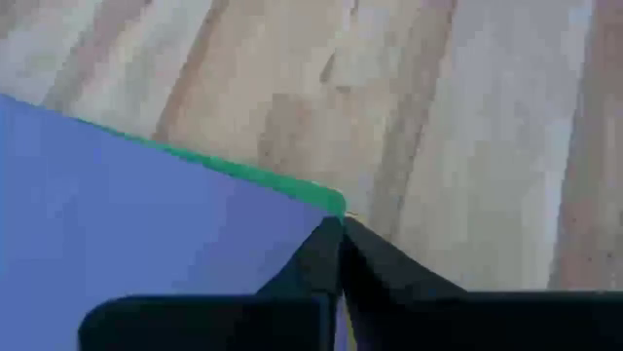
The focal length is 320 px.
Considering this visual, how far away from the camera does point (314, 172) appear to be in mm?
169

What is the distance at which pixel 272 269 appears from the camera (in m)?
0.154

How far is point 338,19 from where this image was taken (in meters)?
0.191

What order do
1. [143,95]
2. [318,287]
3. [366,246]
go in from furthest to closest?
[143,95], [366,246], [318,287]

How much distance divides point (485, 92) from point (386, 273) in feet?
0.465

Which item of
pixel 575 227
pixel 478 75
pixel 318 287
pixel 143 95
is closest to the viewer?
pixel 318 287

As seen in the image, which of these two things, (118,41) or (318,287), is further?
(118,41)

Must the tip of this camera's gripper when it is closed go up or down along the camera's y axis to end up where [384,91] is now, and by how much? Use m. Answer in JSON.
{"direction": "up", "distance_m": 0.068}

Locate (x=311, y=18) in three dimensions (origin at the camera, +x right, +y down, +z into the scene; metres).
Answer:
(-0.001, -0.099, 0.194)

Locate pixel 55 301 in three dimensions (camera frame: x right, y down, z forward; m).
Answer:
(-0.138, 0.066, 0.167)

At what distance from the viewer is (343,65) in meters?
0.183

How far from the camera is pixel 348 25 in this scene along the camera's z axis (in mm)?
189

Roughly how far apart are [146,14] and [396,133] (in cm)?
18.7

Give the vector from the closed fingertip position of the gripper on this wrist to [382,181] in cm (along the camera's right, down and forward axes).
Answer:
(2.5, -1.7, 5.3)

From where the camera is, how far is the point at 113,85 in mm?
203

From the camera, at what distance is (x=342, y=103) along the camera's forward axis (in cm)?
17.7

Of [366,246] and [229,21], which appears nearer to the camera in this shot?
[366,246]

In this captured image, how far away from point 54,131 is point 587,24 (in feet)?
1.037

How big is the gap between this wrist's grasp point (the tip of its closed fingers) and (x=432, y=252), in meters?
0.065

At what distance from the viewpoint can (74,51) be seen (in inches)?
8.44

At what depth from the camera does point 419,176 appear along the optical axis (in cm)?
16.1

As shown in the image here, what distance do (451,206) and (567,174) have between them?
0.057 m

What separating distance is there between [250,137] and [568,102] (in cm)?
16.8

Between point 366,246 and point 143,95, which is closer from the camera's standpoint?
point 366,246

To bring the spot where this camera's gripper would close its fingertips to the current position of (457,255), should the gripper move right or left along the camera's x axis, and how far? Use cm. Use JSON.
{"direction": "right", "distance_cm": 5.8}

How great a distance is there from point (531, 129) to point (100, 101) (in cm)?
25.2

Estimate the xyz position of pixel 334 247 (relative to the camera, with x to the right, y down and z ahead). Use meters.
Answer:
(0.005, 0.018, 0.081)
